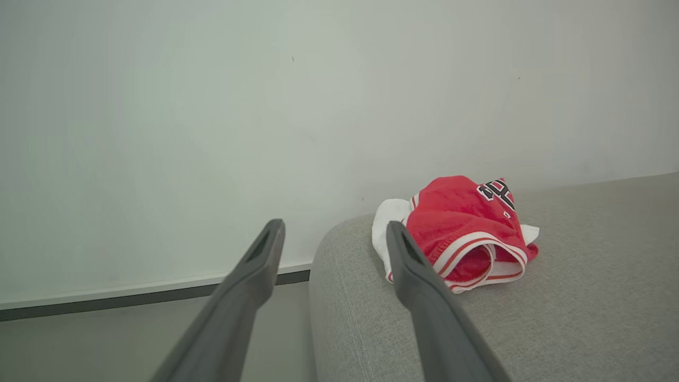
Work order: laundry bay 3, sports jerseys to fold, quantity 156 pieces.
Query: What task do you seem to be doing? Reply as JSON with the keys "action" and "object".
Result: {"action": "reaching to pick up", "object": "crumpled clothing"}
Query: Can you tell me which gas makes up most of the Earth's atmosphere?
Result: Nitrogen makes up most of the Earth's atmosphere, at about 78 percent.
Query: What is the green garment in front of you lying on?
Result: It's red and white, on a grey fabric surface.
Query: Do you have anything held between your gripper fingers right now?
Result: No, your question's answer is that my fingers are open with nothing gripped between them.
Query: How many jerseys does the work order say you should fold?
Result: The work order calls for 156 pieces.
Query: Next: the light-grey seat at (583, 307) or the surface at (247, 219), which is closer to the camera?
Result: The light-grey seat at (583, 307)
